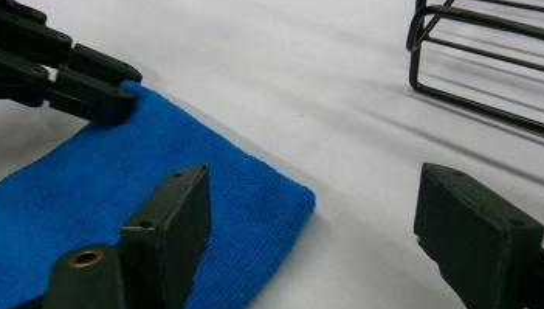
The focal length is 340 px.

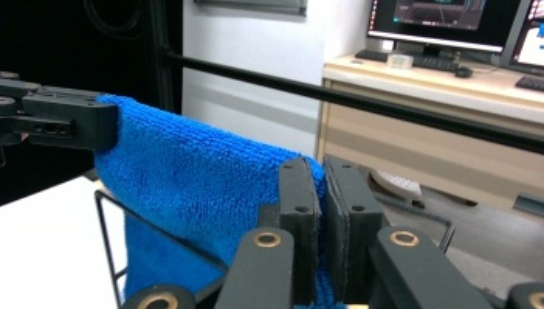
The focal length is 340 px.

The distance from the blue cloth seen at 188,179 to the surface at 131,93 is 1698 millimetres.
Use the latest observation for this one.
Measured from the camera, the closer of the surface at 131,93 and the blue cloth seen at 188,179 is the blue cloth seen at 188,179.
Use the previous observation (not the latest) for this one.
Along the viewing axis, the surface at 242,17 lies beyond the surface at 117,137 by 60 millimetres.
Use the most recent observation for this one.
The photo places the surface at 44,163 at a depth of 1554 millimetres.
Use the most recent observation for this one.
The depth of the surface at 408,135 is 1339 millimetres.
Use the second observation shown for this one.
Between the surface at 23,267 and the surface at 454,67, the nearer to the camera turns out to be the surface at 23,267.
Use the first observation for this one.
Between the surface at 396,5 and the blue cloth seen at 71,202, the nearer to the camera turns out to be the blue cloth seen at 71,202.
